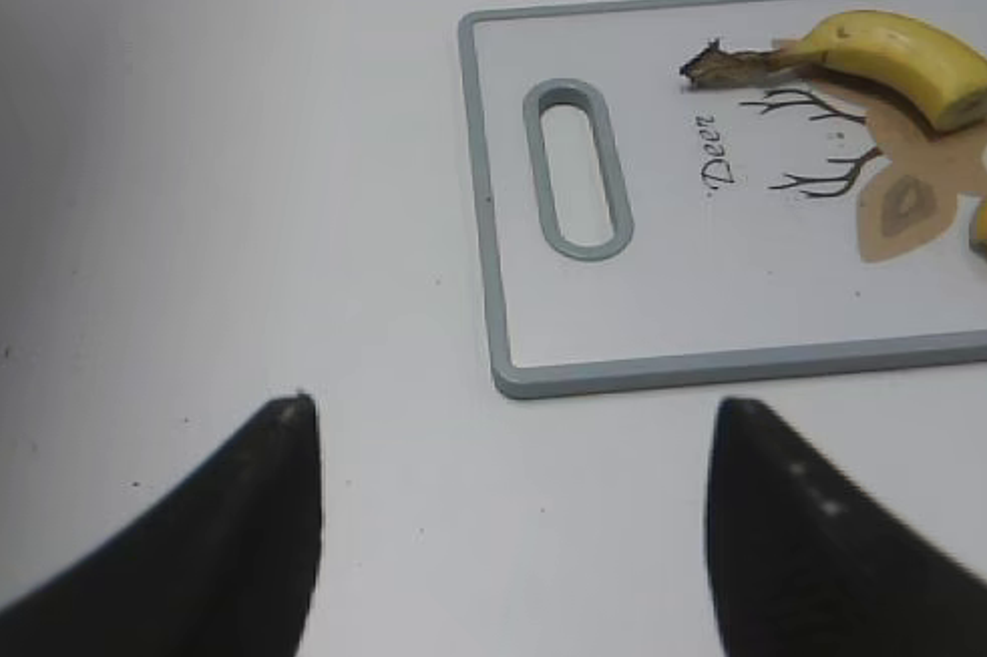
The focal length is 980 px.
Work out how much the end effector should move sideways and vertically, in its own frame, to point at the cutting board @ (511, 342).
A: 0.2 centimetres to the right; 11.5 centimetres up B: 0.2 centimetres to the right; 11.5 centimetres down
B

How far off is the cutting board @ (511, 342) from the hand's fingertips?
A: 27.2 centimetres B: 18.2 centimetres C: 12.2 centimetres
A

